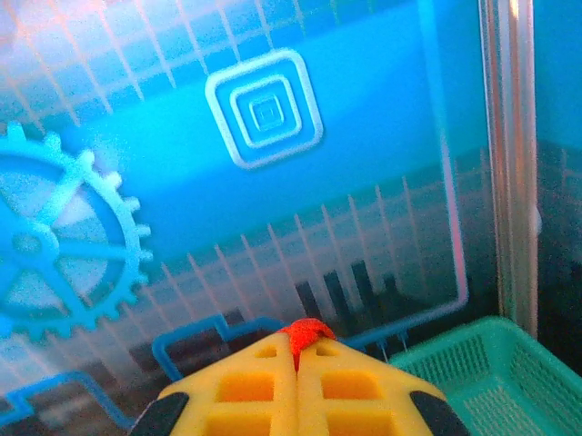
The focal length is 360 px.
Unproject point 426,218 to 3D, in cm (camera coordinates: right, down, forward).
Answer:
(18.8, -0.5, 49.7)

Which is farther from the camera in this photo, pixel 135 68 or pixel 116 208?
pixel 116 208

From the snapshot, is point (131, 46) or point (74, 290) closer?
point (131, 46)

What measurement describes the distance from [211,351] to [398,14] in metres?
0.51

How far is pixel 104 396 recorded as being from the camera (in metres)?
0.54

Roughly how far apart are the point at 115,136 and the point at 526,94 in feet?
1.53

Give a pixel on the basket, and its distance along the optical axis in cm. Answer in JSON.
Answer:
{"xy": [491, 371], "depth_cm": 58.8}

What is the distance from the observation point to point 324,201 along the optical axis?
0.46m

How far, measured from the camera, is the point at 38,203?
16.14 inches

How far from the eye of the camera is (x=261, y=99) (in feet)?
1.31

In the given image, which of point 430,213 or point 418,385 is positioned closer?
point 418,385

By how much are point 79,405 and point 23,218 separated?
0.31 m

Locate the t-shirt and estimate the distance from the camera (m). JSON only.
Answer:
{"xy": [306, 331], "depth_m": 0.088}

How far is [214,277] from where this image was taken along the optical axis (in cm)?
48.7

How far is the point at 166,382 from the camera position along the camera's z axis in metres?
0.55

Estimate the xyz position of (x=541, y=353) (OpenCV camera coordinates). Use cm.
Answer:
(35.5, 18.9, 50.2)

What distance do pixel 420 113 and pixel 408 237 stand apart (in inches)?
6.75

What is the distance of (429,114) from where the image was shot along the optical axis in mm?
434

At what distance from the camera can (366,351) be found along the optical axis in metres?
0.59
